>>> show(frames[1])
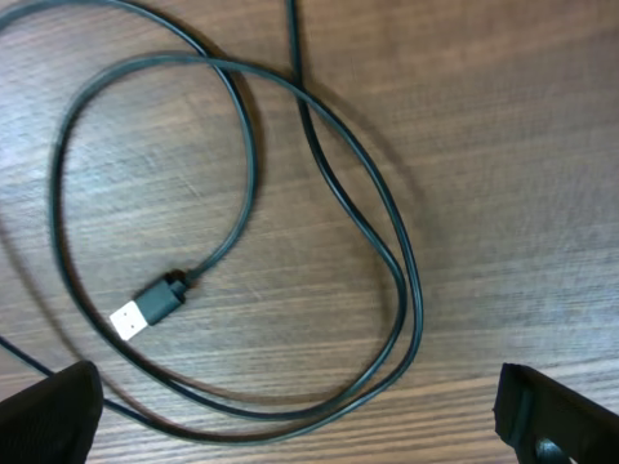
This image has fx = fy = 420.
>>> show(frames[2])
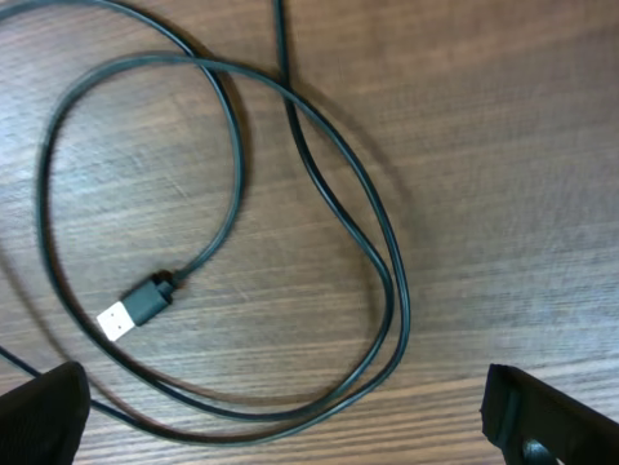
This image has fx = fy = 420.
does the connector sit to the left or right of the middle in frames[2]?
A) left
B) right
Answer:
A) left
